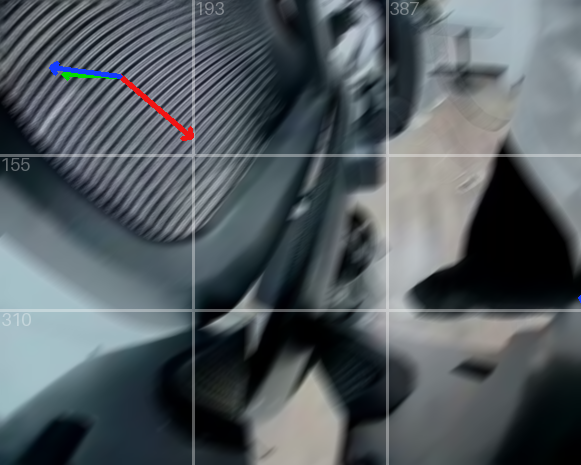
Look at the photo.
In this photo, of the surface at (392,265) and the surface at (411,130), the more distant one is the surface at (411,130).
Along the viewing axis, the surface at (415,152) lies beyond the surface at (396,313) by 29 cm.
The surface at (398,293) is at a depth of 80 cm.
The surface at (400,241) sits 90 cm from the camera.
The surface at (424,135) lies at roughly 105 cm from the camera.
